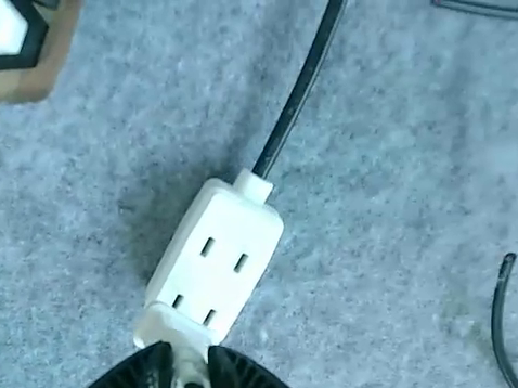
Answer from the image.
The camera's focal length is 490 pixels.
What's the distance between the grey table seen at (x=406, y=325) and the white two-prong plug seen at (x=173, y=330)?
97 mm

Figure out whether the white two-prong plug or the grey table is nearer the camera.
the white two-prong plug

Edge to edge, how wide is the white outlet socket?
29 mm

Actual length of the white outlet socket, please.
48 mm

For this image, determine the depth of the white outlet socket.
147 mm

